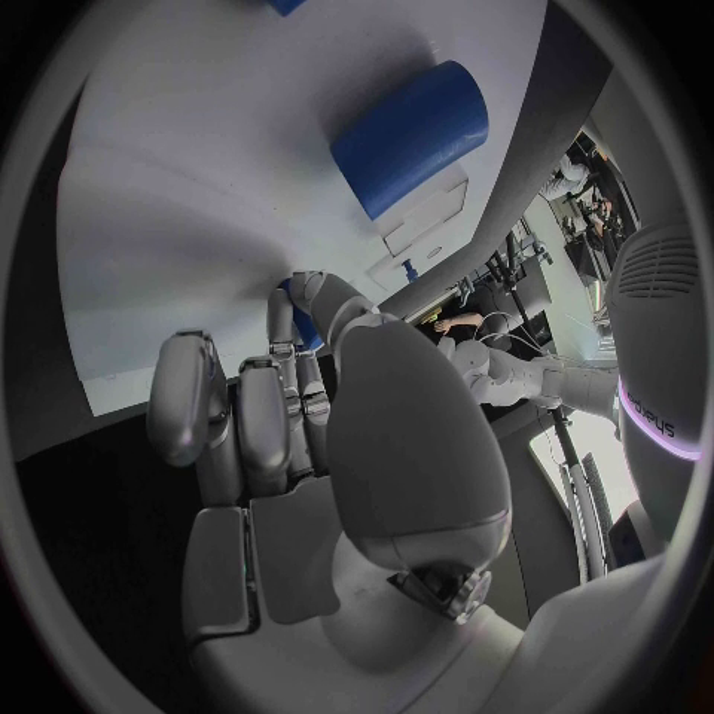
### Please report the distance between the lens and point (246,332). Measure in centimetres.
15.3 cm

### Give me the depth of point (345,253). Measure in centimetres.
15.5 cm

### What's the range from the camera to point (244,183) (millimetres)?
63 mm

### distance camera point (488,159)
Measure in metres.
0.111 m

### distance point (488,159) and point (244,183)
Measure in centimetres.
17.9 cm

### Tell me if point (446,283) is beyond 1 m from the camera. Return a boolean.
false

